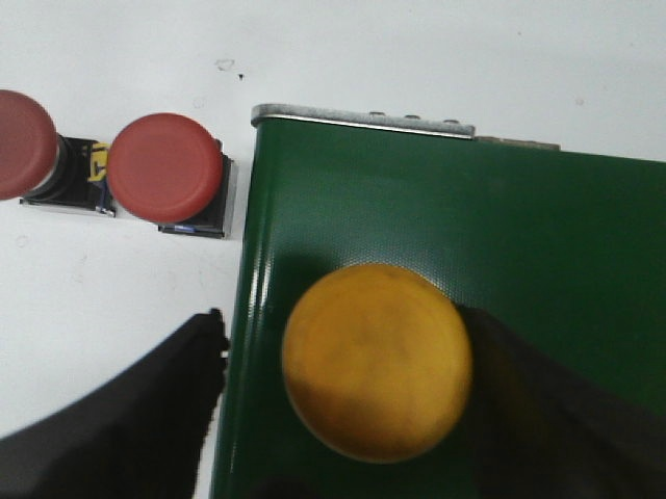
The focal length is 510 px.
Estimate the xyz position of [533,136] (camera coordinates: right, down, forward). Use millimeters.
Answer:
(101, -45, 260)

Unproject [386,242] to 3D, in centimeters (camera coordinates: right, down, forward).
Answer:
(1.9, 0.6, 18.1)

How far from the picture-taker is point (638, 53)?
0.27 meters

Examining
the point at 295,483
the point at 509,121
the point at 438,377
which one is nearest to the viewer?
the point at 438,377

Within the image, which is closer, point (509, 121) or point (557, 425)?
point (557, 425)

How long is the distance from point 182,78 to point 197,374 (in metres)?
0.19

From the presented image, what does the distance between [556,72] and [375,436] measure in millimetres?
229

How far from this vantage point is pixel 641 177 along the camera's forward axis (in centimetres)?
18.7

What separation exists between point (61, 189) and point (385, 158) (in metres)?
0.13

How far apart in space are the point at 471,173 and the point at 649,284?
0.245 feet

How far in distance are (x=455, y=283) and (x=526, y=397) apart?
92 mm

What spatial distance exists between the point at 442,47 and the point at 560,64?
0.202 ft

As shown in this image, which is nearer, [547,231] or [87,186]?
[547,231]

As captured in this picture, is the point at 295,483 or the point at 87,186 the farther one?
the point at 87,186

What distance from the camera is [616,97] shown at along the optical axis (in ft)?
0.87

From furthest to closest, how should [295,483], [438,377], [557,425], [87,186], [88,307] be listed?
1. [88,307]
2. [87,186]
3. [295,483]
4. [438,377]
5. [557,425]

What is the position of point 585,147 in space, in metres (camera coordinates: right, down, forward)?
(0.128, -0.040, 0.261)

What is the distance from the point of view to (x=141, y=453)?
0.266 ft

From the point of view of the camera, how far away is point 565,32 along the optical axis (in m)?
0.27

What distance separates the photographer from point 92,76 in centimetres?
25.1

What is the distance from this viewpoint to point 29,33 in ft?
0.83

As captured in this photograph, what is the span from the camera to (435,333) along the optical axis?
10.7cm

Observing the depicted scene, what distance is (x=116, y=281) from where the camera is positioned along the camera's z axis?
241 millimetres
